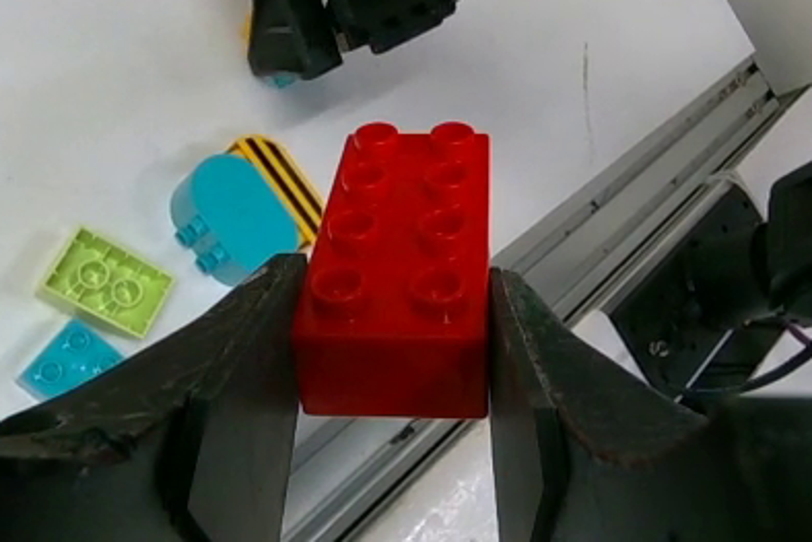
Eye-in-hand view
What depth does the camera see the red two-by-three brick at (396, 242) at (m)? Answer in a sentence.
The red two-by-three brick at (396, 242) lies at roughly 0.144 metres from the camera.
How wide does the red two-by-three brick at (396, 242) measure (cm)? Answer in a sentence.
A gripper closing on the red two-by-three brick at (396, 242) needs an opening of about 3.1 centimetres.
